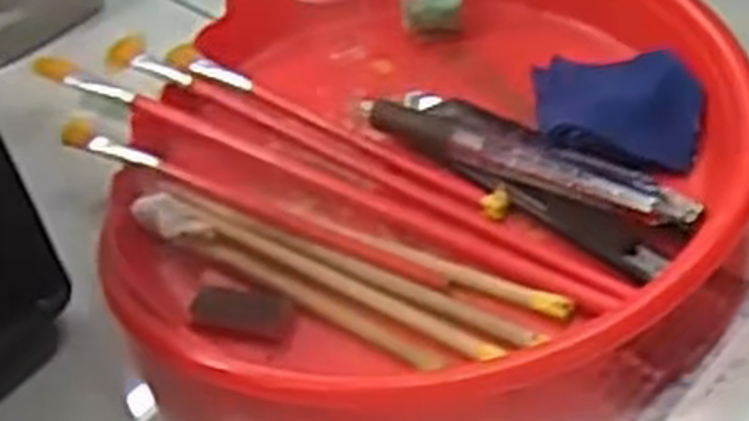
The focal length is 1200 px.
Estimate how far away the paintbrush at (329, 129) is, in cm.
47.2
